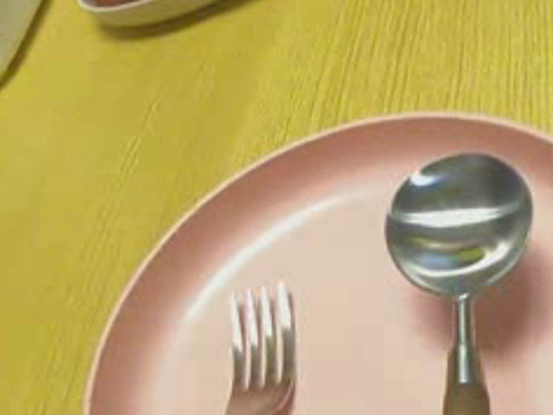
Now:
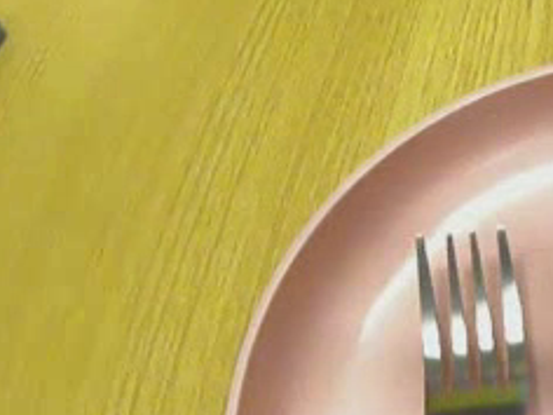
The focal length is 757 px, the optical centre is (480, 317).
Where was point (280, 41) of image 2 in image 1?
[145, 161]
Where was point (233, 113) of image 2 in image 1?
[114, 216]
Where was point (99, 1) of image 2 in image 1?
[23, 143]
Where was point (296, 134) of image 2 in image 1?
[154, 225]
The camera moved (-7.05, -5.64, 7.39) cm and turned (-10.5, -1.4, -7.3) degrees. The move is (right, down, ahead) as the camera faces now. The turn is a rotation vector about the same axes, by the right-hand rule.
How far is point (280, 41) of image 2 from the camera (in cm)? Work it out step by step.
Match in image 1: (145, 161)
Lens distortion: too large to triangulate
Depth by eye ~ 25.5 cm
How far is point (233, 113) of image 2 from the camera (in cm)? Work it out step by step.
Match in image 1: (114, 216)
Lens distortion: too large to triangulate
Depth by eye ~ 24.5 cm
